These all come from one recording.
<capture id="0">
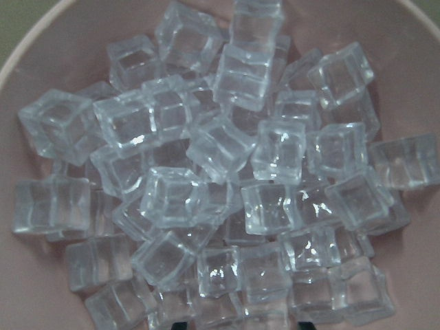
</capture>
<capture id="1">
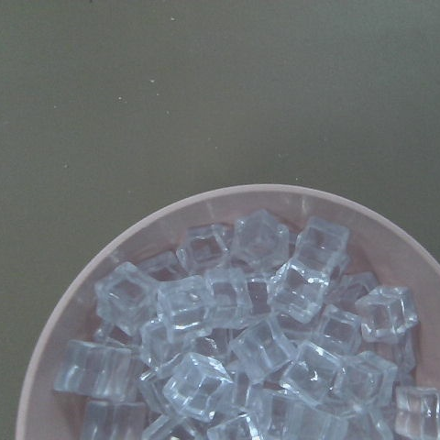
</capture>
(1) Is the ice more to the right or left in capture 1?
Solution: left
